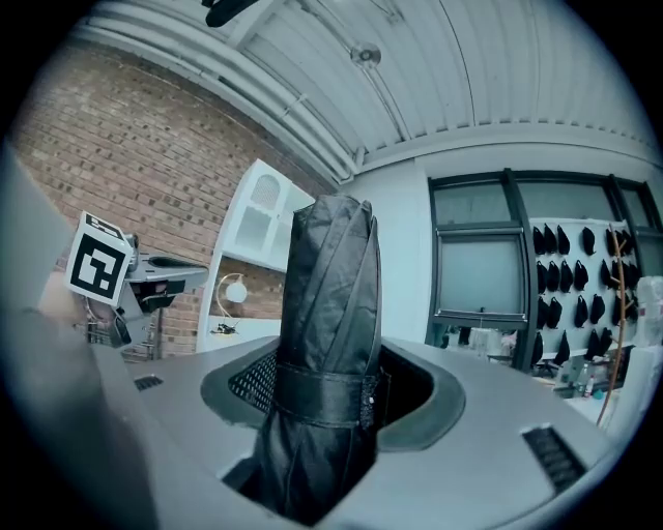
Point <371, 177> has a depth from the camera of 1734 mm.
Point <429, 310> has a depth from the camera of 1155 mm.
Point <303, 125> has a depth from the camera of 1168 mm.
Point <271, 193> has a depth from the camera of 977 mm.
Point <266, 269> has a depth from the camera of 1298 mm.
